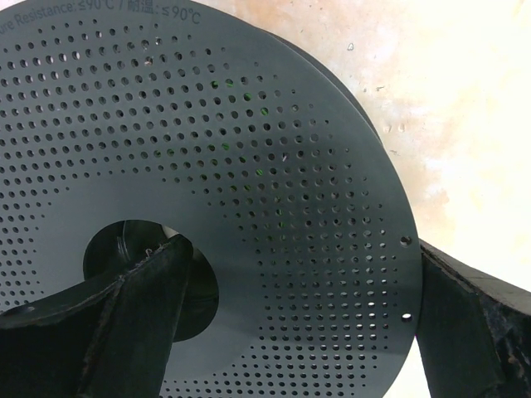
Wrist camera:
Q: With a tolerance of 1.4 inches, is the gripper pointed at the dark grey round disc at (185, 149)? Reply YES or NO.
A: NO
